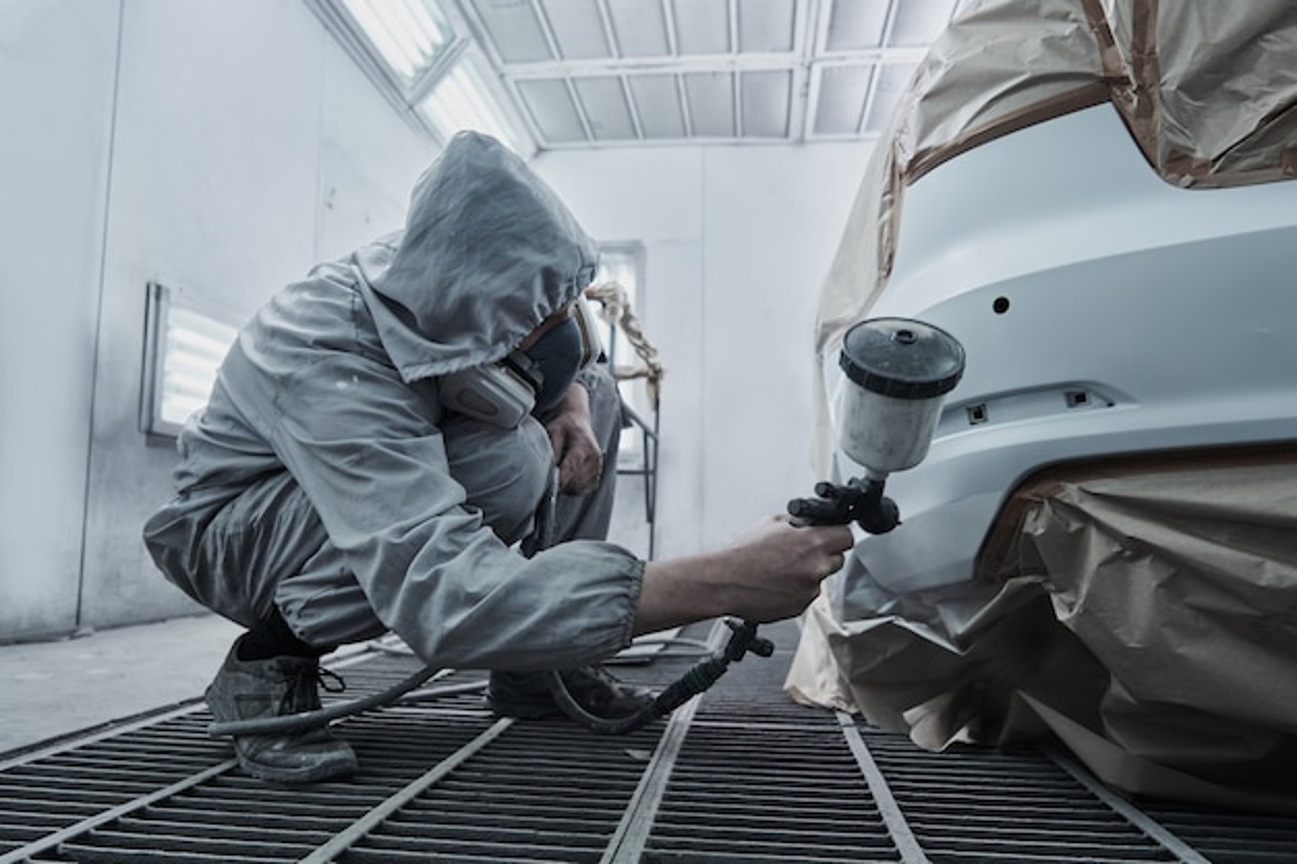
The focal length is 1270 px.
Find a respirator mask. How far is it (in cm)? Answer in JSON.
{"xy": [525, 373], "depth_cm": 147.0}
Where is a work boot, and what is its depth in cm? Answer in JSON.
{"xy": [579, 686], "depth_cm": 167.9}
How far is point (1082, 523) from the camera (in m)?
1.21
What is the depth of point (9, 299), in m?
2.40
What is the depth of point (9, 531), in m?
2.41
